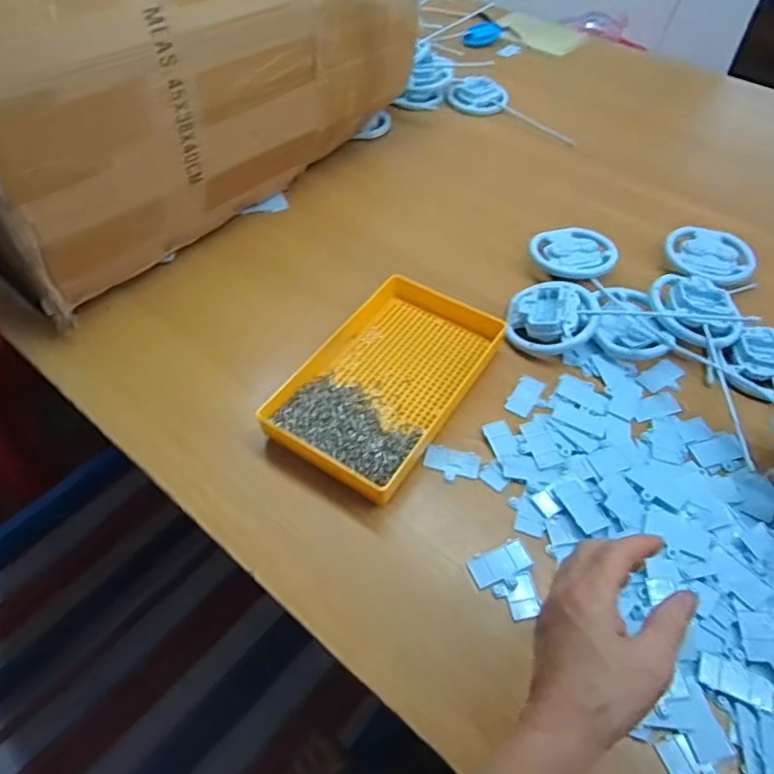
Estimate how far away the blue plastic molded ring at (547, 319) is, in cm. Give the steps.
Edge pixels: (506, 319), (598, 319)
True size ≈ 10.3 cm
Size in the image = 598 - 506 = 92 px
Focal length ≈ 570 px
Depth = focal length × true size / size in the image = 570 × 10.3 / 92 = 63.8 cm
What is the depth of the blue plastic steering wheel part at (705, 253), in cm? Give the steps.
Edge pixels: (665, 241), (756, 269)
True size ≈ 11.9 cm
Size in the image = √((756 - 665)² + (269 - 241)²) = 95 px
Depth = focal length × true size / size in the image = 570 × 11.9 / 95 = 71.4 cm
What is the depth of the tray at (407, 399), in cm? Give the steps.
Edge pixels: (441, 294), (315, 467)
True size ≈ 22.1 cm
Size in the image = √((441 - 315)² + (467 - 294)²) = 214 px
Depth = focal length × true size / size in the image = 570 × 22.1 / 214 = 58.9 cm
